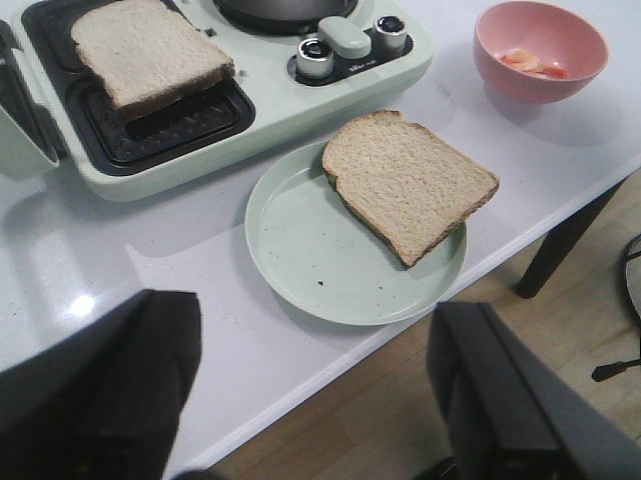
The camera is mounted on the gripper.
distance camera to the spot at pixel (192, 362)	107 millimeters
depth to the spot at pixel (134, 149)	391 millimeters
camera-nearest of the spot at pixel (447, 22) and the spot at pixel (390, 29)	the spot at pixel (390, 29)
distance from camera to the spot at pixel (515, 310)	1303 millimeters
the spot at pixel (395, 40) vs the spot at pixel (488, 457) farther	the spot at pixel (395, 40)
